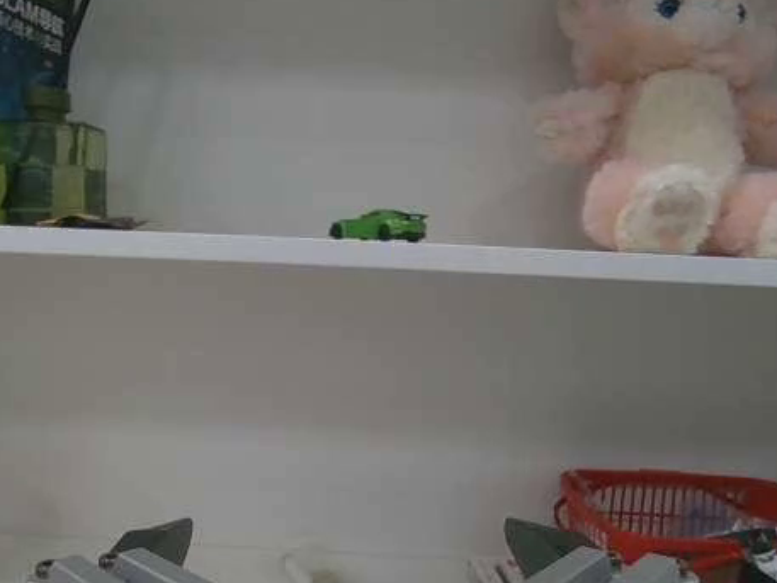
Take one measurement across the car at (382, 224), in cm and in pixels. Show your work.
Actual size ≈ 7.7 cm
Endpoints: (332, 223), (426, 226)
Size in the image = sqrt((426 - 332)^2 + (226 - 223)^2) = 94 px
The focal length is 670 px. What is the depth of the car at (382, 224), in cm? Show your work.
Distance from the camera = focal length * actual size / size in the image = 670 * 7.7 / 94 = 54.9 cm
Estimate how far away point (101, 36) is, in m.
0.66
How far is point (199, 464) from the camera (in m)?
0.75
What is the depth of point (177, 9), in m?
0.65
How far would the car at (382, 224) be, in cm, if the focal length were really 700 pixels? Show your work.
Distance from the camera = focal length * actual size / size in the image = 700 * 7.7 / 94 = 57.3 cm
